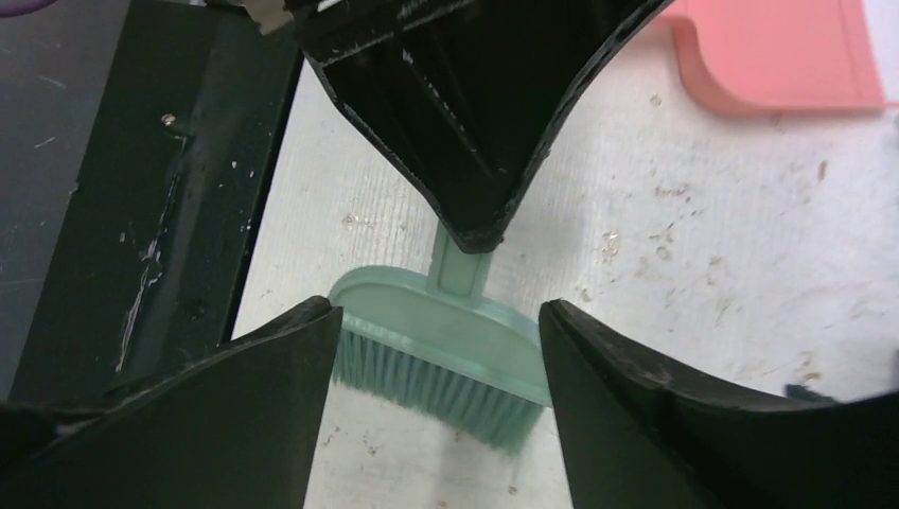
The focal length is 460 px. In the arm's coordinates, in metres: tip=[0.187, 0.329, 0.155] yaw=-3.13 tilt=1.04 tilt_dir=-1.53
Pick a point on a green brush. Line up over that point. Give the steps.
Green brush: pixel (438, 349)
Going straight down, the gripper lands at: (444, 315)
Gap right in the picture ≈ -0.003 m
Gap up in the picture ≈ -0.014 m
Picture right, in the arm's axes = (cos(yaw), sin(yaw)) = (cos(-3.13), sin(-3.13)) = (-1.000, -0.012)
Picture up, in the arm's axes = (-sin(yaw), cos(yaw)) = (0.012, -1.000)
Move = gap right × picture right + gap up × picture up = -0.003 × (-1.000, -0.012) + (-0.014) × (0.012, -1.000) = (0.003, 0.014) m
Target = tip + move = (0.187, 0.329) + (0.003, 0.014) = (0.190, 0.343) m
Distance to move = √(0.003² + 0.014²) = 0.014 m
Lined up to begin with (within 0.02 m)? 0.014 < 0.02, so yes
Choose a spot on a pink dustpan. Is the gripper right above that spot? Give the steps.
Pink dustpan: pixel (775, 55)
Going straight down, the gripper lands at: (444, 315)
Gap right in the picture ≈ 0.211 m
Gap up in the picture ≈ 0.170 m
Picture right, in the arm's axes = (cos(yaw), sin(yaw)) = (cos(-3.13), sin(-3.13)) = (-1.000, -0.012)
Picture up, in the arm's axes = (-sin(yaw), cos(yaw)) = (0.012, -1.000)
Move = gap right × picture right + gap up × picture up = 0.211 × (-1.000, -0.012) + 0.170 × (0.012, -1.000) = (-0.209, -0.173) m
Target = tip + move = (0.187, 0.329) + (-0.209, -0.173) = (-0.022, 0.156) m
Distance to move = √((-0.209)² + (-0.173)²) = 0.271 m
Lined up (within 0.02 m)? 0.271 ≥ 0.02, so no
